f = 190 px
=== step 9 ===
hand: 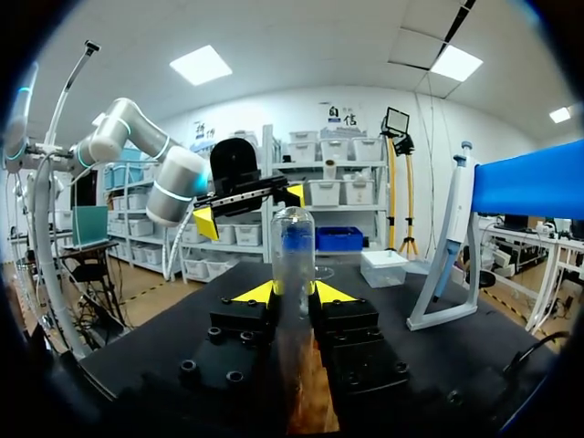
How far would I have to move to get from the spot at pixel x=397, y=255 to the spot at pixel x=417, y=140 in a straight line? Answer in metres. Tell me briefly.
Somewhere around 2.33m.
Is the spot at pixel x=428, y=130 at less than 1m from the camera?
No
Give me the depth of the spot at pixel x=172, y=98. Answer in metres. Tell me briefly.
It's 2.10m away.
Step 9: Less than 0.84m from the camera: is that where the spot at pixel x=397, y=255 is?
Yes
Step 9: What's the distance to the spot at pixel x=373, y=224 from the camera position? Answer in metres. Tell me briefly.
About 2.20m.
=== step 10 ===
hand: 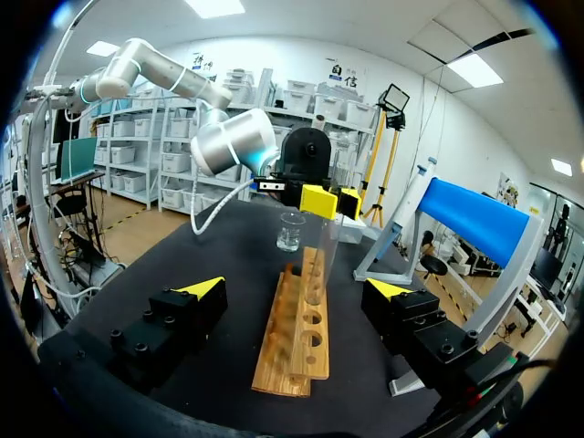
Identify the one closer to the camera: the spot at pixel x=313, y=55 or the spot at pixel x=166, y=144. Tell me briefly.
That would be the spot at pixel x=313, y=55.
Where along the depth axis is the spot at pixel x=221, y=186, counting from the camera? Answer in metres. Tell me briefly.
Approximately 2.26m.
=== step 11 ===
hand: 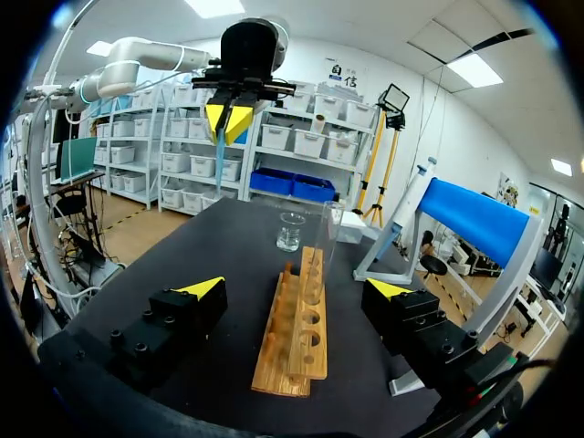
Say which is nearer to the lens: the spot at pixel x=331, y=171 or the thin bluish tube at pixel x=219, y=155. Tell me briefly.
I'd say the thin bluish tube at pixel x=219, y=155.
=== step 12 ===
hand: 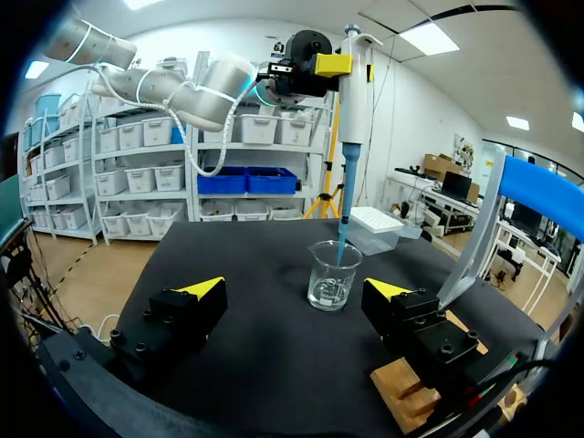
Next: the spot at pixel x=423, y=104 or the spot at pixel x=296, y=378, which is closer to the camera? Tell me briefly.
Pretty sure it's the spot at pixel x=296, y=378.
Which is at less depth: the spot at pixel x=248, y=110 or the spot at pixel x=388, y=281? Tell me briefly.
That would be the spot at pixel x=388, y=281.
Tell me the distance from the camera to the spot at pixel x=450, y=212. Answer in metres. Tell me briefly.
Estimated at 2.31m.
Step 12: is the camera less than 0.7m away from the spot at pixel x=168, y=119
No
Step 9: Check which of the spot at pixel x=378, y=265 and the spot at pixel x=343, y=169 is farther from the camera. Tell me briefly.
Looks like the spot at pixel x=343, y=169.
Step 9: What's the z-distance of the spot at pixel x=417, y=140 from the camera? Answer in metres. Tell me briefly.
The spot at pixel x=417, y=140 sits about 2.06m away.
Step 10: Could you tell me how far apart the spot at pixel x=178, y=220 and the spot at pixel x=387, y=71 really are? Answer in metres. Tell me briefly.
Straight line: 3.32m.
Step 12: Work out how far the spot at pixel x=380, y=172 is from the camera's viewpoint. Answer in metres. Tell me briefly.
Its depth is about 2.51m.
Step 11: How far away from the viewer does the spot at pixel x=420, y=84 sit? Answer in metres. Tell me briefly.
Roughly 1.84m from the viewpoint.
